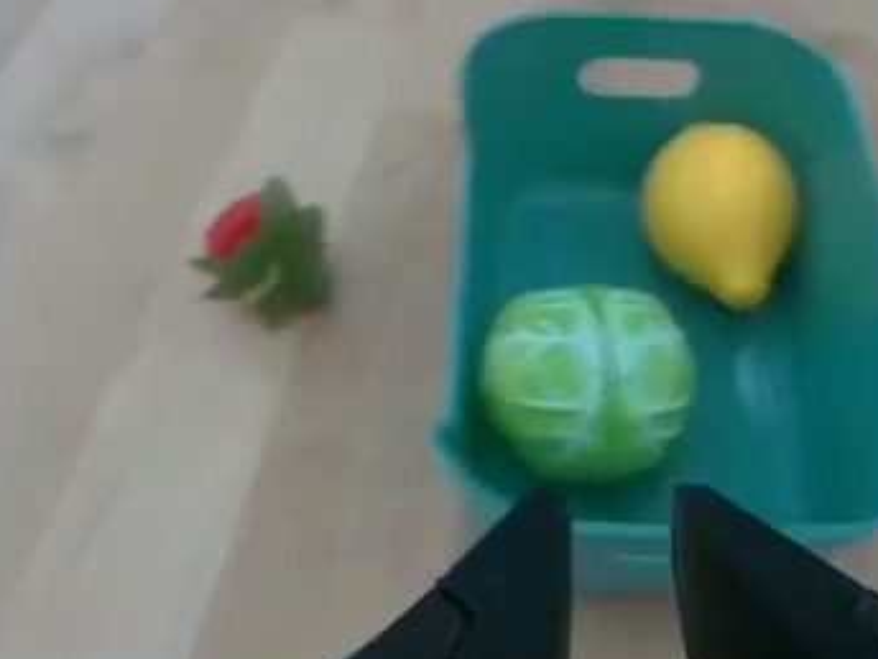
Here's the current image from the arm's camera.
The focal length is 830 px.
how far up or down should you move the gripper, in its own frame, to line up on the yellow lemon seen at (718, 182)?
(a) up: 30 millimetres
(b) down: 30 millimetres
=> a
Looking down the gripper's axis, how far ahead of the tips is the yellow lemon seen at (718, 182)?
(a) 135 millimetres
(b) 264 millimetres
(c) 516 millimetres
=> a
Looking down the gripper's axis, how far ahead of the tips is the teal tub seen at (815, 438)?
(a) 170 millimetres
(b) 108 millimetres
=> b
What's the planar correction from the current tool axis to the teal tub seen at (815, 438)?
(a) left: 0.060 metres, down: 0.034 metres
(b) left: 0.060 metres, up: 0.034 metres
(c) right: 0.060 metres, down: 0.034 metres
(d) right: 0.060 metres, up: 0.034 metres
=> c
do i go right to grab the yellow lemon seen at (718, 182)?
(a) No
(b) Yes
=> b
